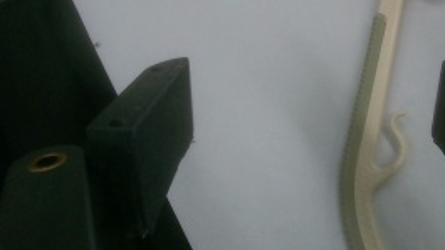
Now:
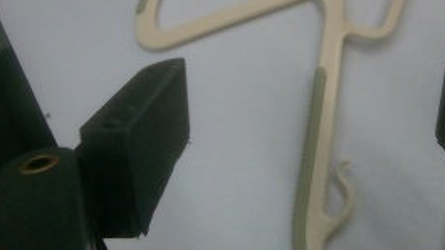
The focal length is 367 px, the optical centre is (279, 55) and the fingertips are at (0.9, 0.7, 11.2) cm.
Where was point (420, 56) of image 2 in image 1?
out of view
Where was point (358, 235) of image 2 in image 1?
[408, 187]
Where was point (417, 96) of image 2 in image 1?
out of view
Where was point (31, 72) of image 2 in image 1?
[80, 3]
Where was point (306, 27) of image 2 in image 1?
out of view
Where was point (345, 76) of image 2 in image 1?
[405, 26]
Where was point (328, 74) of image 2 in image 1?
[387, 22]
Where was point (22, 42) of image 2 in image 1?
out of view
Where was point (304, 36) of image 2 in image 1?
out of view
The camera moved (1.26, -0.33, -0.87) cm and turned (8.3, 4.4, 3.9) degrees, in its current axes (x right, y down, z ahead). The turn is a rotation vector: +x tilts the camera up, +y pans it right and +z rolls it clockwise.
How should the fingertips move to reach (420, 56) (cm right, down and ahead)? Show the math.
Same point in image 1: out of view, so can't triangulate
Depth by eye ≈ 18.4 cm
Right of the camera = (x - centre x) · depth / focal length = (420 - 279) · 18.4 / 367 = 7.1 cm
Down from the camera = (y - centre y) · depth / focal length = (56 - 55) · 18.4 / 367 = 0.1 cm
Offset = (right, down, depth) - fingertips = (7.1, 0.1, 18.4) - (0.9, 0.7, 11.2) = (6.2, -0.6, 7.2) cm
If I closed now, would that point be between the fingertips? no
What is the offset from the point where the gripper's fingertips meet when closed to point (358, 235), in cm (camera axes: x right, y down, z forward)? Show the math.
Same point in image 1: (408, 187)
Lens distortion: small
Without the rotation = (408, 187) rotated by (-8.3, -4.4, -3.9) degrees = (395, 238)
Shift in x = 395 - 358 = 37 px
Pixels from centre = 395 - 279 = 116 px
Depth = (focal length · move right - pixels from centre · move ahead) / shift = (367 · 1.26 - 116 · (-0.87)) / 37 = (462.42 - (-100.92)) / 37 = 563.34 / 37 = 15.2 cm
Right of the camera = (x - centre x) · depth / focal length = (358 - 279) · 15.2 / 367 = 3.3 cm
Down from the camera = (y - centre y) · depth / focal length = (235 - 55) · 15.2 / 367 = 7.5 cm
Offset = (right, down, depth) - fingertips = (3.3, 7.5, 15.2) - (0.9, 0.7, 11.2) = (2.4, 6.8, 4.0) cm
If I closed now, would that point be between the fingertips? no
